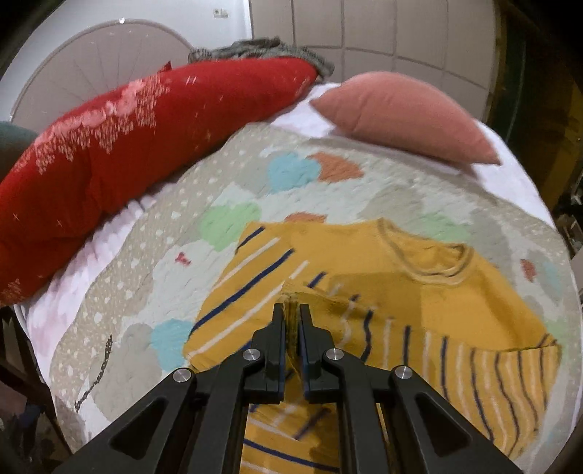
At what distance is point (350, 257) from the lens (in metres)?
0.235

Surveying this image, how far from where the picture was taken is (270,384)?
69mm

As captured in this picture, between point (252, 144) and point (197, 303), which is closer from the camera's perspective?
point (197, 303)

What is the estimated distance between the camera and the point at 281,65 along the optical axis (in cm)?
57.4

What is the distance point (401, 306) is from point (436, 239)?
13.3 cm

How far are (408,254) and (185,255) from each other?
0.897 ft

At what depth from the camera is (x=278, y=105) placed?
0.560 m

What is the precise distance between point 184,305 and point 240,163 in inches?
10.78

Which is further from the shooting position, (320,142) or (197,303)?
(320,142)

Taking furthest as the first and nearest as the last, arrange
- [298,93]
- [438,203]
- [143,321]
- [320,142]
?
[298,93] → [320,142] → [438,203] → [143,321]

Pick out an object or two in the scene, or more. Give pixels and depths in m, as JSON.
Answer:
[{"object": "small mustard-yellow shirt", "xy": [368, 255], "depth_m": 0.235}, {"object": "patchwork quilt", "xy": [153, 292], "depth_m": 0.232}]

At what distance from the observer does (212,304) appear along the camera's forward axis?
195mm

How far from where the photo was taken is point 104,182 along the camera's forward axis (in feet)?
0.906

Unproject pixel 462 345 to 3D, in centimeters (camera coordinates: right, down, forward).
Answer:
(17.7, 9.5, 16.0)

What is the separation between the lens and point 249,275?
21.3 cm

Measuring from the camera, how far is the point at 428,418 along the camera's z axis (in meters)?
0.047

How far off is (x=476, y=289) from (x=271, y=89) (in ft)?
2.103

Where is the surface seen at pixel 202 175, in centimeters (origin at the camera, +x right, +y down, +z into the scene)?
(-15.5, -13.7, 37.0)
